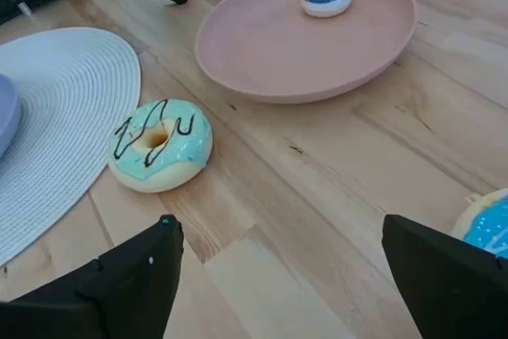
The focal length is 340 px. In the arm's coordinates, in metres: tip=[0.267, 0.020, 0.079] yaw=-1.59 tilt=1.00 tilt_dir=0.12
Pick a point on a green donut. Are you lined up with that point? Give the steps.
Green donut: pixel (160, 142)
Where the gripper would land if lowered straight down: (306, 302)
Gap right in the image ≈ -0.100 m
Gap up in the image ≈ 0.120 m
Image right, in the arm's axes = (cos(yaw), sin(yaw)) = (cos(-1.59), sin(-1.59)) = (-0.019, -1.000)
Image up, in the arm's axes = (-sin(yaw), cos(yaw)) = (1.000, -0.019)
Move = gap right × image right + gap up × image up = -0.100 × (-0.019, -1.000) + 0.120 × (1.000, -0.019) = (0.122, 0.098) m
Goal = tip + move = (0.267, 0.020) + (0.122, 0.098) = (0.389, 0.118) m
Length of the move = √(0.122² + 0.098²) = 0.156 m
Lined up (within 0.02 m)? 0.156 ≥ 0.02, so no
